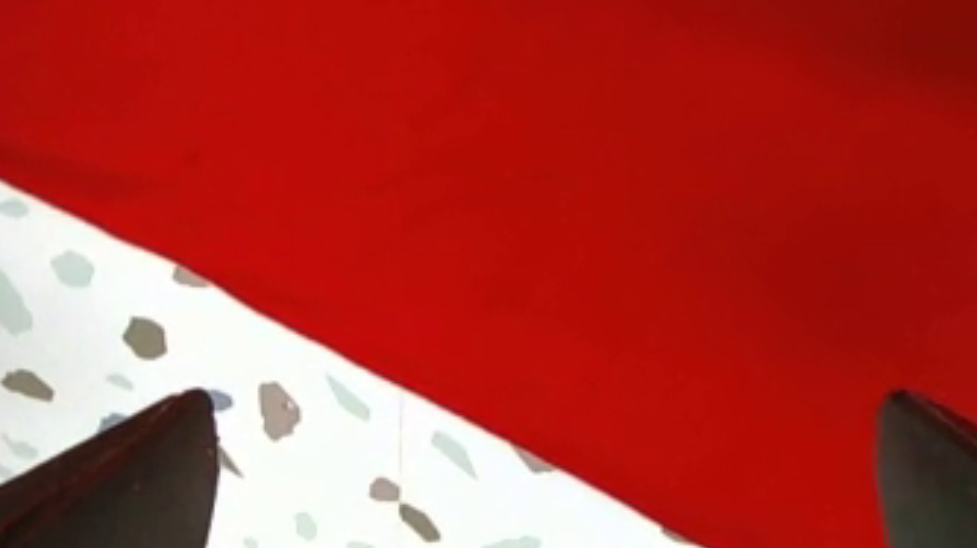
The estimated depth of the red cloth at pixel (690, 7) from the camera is 19 centimetres.
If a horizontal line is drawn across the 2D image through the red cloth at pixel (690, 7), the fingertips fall below it.
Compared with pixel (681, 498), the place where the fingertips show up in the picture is higher.
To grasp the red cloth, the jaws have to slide right.
